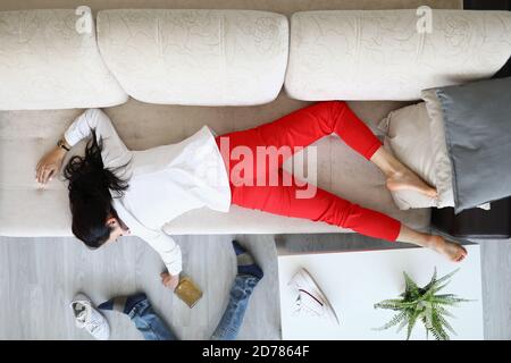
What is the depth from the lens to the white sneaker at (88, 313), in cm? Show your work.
Edges: (72, 298), (109, 339)
Real size parallel to the image plane ≈ 23.9 cm
Size in the image = √((109 - 72)² + (339 - 298)²) = 55 px
Focal length ≈ 400 px
Depth = focal length × real size / size in the image = 400 × 23.9 / 55 = 173.8 cm
